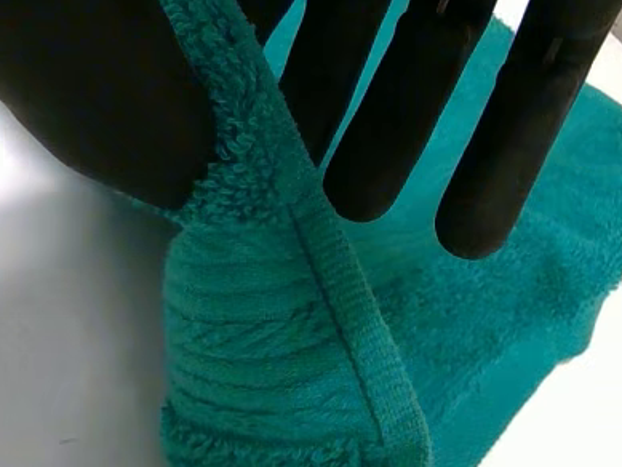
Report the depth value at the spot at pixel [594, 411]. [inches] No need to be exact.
9 inches
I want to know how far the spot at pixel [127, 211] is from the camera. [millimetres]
160 millimetres
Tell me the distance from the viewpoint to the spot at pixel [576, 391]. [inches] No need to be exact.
9 inches
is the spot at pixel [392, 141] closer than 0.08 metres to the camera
no
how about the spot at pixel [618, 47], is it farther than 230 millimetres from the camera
yes
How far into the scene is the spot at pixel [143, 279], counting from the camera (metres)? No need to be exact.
0.15 metres
